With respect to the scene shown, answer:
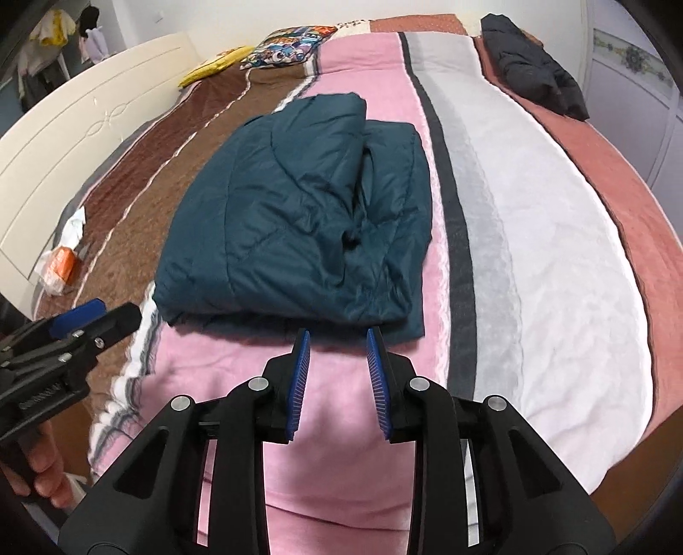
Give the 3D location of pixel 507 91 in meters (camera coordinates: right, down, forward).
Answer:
(0.600, -0.640, 0.601)

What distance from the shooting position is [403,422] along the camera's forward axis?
0.064m

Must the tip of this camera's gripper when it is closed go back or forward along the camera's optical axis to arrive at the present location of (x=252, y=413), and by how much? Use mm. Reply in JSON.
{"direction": "back", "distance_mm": 66}

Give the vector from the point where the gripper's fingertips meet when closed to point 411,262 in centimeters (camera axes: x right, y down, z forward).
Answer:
(5.7, -4.4, 7.2)

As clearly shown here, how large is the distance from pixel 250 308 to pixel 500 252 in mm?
280

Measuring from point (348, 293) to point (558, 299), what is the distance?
0.811 ft

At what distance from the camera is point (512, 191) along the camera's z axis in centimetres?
31.7

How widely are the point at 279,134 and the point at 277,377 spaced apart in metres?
0.229

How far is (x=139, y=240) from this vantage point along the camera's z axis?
1.315 ft

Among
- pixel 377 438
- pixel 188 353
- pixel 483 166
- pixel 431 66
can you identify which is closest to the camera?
pixel 377 438

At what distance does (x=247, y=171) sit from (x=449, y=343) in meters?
0.254

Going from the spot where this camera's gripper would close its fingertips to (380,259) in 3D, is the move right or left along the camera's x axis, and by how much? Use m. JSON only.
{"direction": "right", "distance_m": 0.033}

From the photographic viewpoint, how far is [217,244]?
0.663ft

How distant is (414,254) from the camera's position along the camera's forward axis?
206 mm

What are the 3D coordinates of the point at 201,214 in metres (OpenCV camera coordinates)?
(-0.133, -0.056, 0.225)

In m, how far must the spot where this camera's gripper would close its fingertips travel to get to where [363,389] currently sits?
0.120

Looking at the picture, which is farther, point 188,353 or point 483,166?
point 483,166

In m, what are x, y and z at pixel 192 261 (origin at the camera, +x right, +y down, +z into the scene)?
(-0.129, -0.009, 0.205)

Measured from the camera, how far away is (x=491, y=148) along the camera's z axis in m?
0.385

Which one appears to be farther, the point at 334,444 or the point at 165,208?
the point at 165,208

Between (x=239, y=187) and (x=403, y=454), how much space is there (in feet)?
0.926

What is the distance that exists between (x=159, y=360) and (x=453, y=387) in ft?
1.129

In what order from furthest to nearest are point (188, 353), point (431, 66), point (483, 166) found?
point (431, 66) → point (483, 166) → point (188, 353)

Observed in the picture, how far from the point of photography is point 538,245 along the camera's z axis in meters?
0.260

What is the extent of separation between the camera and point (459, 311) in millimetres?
246

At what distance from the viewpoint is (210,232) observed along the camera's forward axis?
210 millimetres
